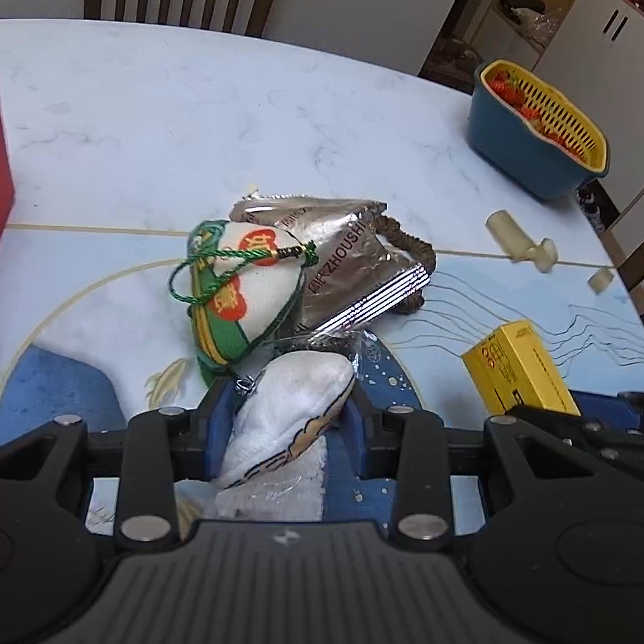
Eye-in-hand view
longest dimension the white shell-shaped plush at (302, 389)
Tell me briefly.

Roughly 4.1 centimetres at its longest.

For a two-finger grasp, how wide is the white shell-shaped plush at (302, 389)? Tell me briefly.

Probably around 2.2 centimetres.

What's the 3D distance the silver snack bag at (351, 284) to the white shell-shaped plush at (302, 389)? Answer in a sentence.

It comes to 13.6 centimetres.

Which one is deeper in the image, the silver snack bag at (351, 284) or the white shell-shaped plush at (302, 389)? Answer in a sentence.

The silver snack bag is the farther one.

